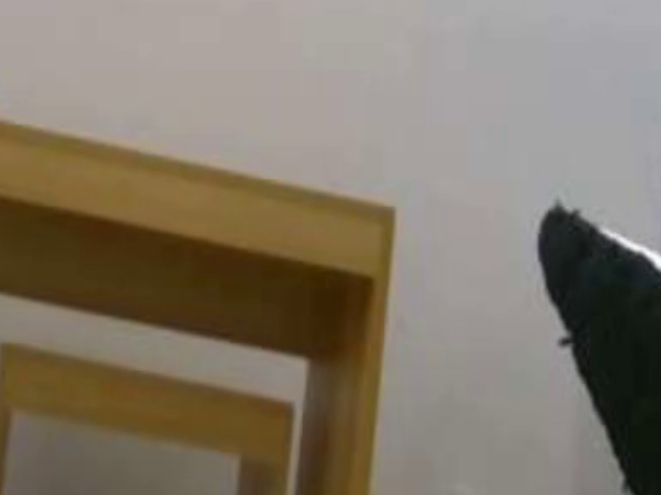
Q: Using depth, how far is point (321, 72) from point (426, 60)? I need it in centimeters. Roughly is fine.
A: Close to 28 cm.
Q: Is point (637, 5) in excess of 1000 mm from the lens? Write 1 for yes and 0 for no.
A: 1
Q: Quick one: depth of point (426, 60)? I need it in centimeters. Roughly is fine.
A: Estimated at 226 cm.
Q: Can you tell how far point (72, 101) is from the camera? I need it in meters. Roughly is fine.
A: Estimated at 1.95 m.
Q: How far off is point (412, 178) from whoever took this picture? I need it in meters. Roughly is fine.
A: It's roughly 2.22 m from the lens.
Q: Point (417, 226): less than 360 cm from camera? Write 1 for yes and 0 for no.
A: 1
